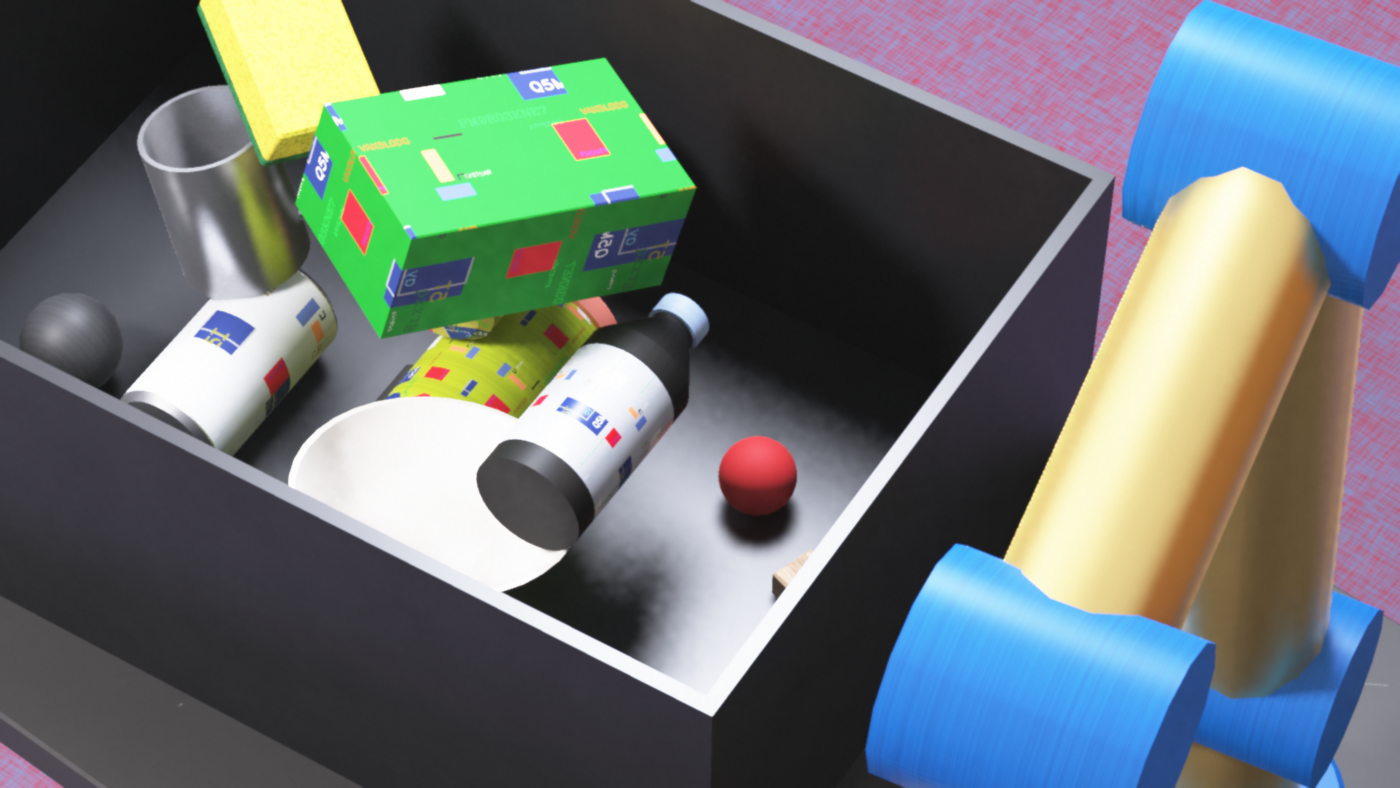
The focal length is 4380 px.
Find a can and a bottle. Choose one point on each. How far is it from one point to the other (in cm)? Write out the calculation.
Can: pixel (237, 362), depth ≈ 237.5 cm
Bottle: pixel (592, 426), depth ≈ 222.8 cm
Difference in the image plane ≈ 19.9 cm
Depth difference = 237.5 − 222.8 = 14.7 cm
Straight-line distance = √(difference in the image plane² + depth difference²) = √(19.9² + 14.7²) = 24.7 cm
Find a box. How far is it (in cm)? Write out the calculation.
Position in the image: (493, 196)
Opposite edges: (312, 228), (675, 158)
Apparent size = √((675 − 312)² + (228 − 158)²) = 370 px
Real size ≈ 19.0 cm
Depth = focal length × real size / apparent size = 4380 × 19.0 / 370 = 224.9 cm
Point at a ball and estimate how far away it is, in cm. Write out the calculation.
Position in the image: (757, 475)
Opposite edges: (718, 476), (796, 476)
Apparent size = 796 − 718 = 78 px
Real size ≈ 4.2 cm
Depth = focal length × real size / apparent size = 4380 × 4.2 / 78 = 235.8 cm
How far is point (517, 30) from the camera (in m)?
2.436
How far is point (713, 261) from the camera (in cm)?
248.4
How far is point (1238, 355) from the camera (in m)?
1.681
